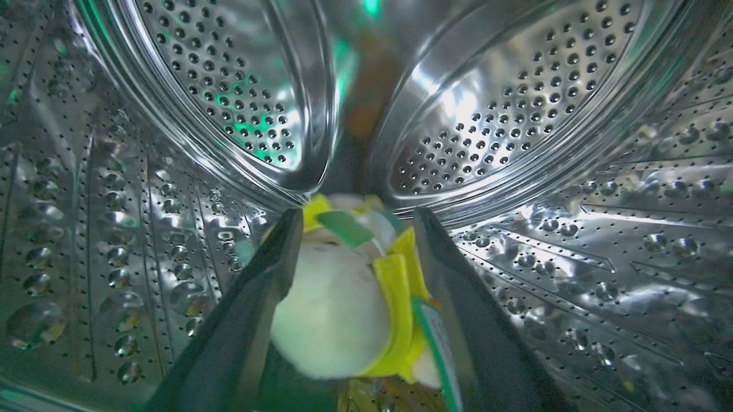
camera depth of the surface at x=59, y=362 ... 9.8 cm
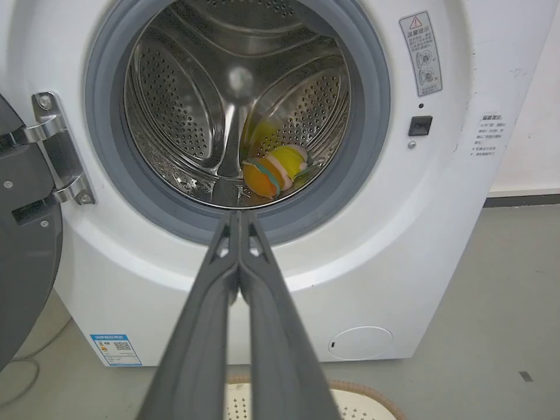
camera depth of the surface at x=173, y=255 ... 41.5 cm
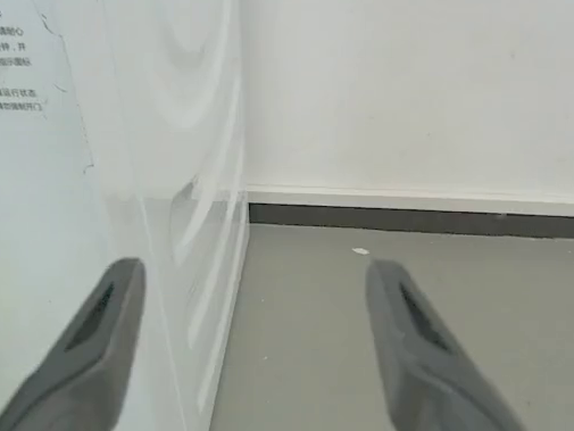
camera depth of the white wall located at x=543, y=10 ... 70.9 cm
